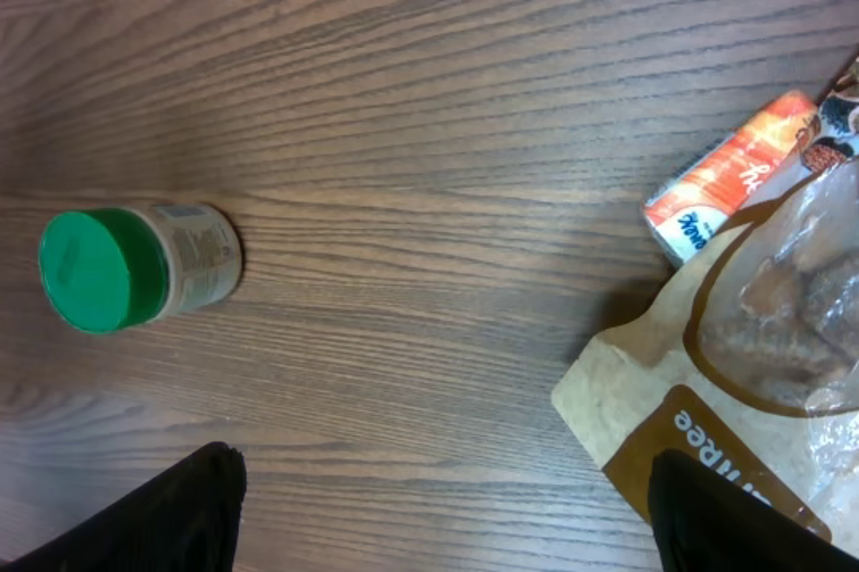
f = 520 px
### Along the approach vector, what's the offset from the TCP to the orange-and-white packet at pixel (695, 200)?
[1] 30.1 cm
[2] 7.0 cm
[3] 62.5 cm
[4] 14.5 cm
4

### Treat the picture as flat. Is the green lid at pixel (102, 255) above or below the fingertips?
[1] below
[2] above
2

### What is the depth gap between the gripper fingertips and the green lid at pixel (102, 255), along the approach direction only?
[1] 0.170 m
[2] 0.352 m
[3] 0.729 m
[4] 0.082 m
1

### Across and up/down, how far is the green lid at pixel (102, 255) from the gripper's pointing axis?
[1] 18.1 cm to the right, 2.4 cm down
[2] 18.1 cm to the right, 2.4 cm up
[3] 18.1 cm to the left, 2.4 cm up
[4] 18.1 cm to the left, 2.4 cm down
4

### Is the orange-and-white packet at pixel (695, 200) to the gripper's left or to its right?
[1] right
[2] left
1

